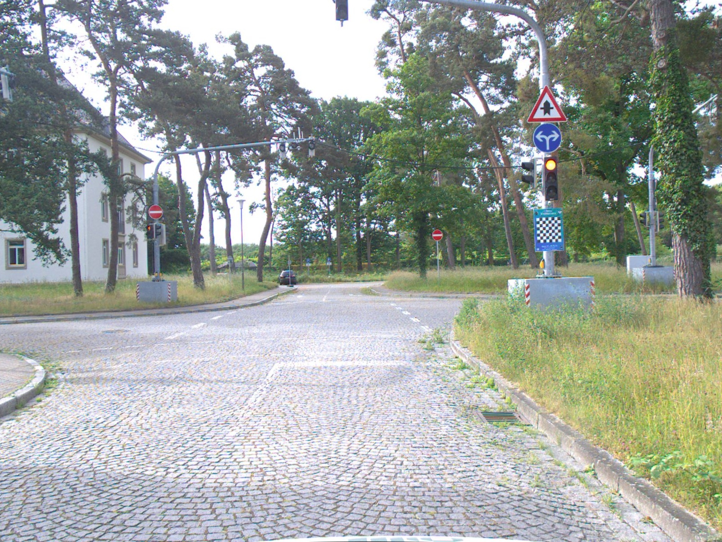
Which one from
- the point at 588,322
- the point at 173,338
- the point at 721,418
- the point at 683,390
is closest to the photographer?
the point at 721,418

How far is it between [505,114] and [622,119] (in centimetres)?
788

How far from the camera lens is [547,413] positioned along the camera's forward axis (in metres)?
7.46

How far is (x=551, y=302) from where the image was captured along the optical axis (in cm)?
1183

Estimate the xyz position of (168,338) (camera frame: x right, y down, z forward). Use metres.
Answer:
(-4.55, 1.54, 17.30)

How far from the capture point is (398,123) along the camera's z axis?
44.0m

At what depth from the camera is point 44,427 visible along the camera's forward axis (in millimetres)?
7903

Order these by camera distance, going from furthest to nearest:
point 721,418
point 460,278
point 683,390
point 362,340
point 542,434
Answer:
point 460,278 > point 362,340 > point 542,434 > point 683,390 > point 721,418

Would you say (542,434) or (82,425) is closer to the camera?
(542,434)

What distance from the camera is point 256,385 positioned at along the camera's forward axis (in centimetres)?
974

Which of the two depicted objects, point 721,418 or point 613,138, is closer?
point 721,418

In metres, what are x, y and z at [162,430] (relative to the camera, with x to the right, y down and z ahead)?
(-1.93, 1.48, 7.11)

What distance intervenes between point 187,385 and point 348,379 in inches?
87.4

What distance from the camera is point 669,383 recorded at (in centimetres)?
691

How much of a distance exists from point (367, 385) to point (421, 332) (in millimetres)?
7323

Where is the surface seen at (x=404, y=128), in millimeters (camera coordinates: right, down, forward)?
(2710, -8417, 45094)

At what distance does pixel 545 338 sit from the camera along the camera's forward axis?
1092cm

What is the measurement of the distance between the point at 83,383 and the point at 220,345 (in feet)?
14.1

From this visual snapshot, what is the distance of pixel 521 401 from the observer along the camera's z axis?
8.30 metres

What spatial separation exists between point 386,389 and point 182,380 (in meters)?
3.21

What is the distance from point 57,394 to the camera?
1032 cm

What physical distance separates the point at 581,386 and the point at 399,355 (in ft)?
18.5
